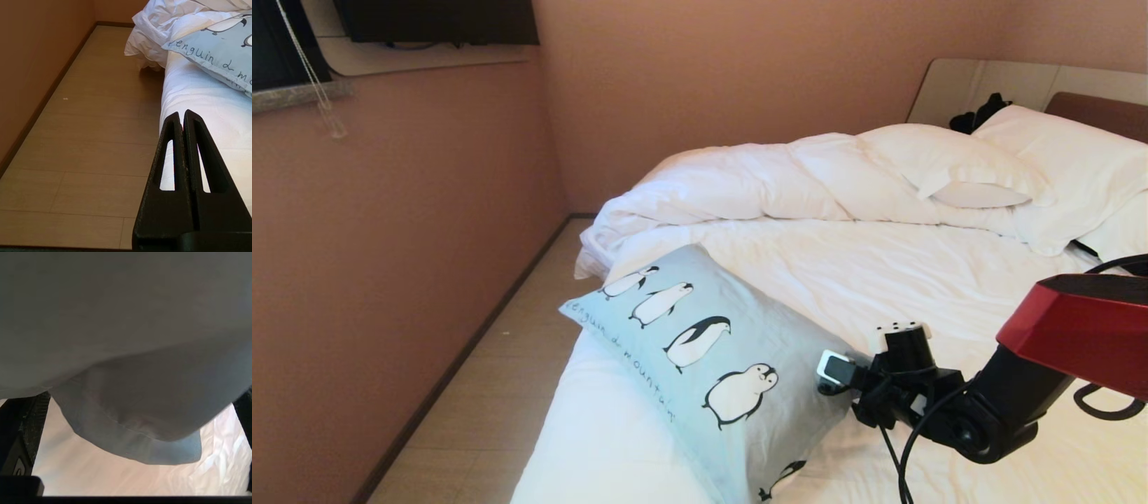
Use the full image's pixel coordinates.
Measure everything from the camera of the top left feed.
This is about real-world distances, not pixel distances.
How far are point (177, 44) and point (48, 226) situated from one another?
821mm

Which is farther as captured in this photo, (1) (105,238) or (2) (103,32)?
(2) (103,32)

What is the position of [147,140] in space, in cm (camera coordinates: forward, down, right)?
(123.8, 7.5, 11.6)

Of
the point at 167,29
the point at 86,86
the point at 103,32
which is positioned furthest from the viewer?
the point at 103,32

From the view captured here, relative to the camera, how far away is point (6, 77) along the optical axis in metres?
1.150

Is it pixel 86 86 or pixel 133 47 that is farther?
pixel 86 86

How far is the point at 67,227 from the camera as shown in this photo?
0.936 metres

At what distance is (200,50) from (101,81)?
46.78 inches

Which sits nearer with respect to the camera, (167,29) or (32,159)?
(167,29)

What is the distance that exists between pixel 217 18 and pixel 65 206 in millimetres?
1010

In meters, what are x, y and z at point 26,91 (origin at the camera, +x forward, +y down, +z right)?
(1.309, -0.182, -0.511)

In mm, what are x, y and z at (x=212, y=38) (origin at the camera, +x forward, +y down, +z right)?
(528, -208, 204)

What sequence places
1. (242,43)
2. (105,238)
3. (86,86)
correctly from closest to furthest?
(242,43) < (105,238) < (86,86)

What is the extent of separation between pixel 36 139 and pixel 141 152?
0.558 metres

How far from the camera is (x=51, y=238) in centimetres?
91.4

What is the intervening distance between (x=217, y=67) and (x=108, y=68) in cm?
135.6

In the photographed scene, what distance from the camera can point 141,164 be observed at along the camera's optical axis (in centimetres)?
112.7

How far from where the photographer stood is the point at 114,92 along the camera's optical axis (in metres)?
1.565

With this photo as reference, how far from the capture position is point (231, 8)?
3.239 ft

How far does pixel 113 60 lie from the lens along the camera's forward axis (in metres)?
1.880

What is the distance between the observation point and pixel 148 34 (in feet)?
3.612

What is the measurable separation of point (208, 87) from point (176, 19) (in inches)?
22.80

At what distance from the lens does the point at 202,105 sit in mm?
528
